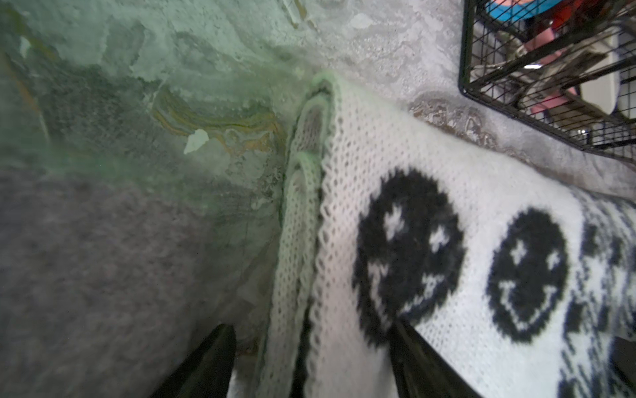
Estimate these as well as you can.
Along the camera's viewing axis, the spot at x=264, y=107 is 10.9 cm out.
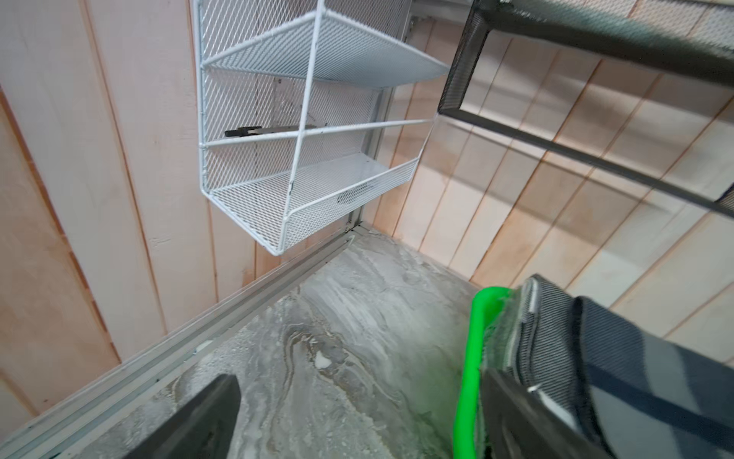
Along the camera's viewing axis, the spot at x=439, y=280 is 48.0 cm out.
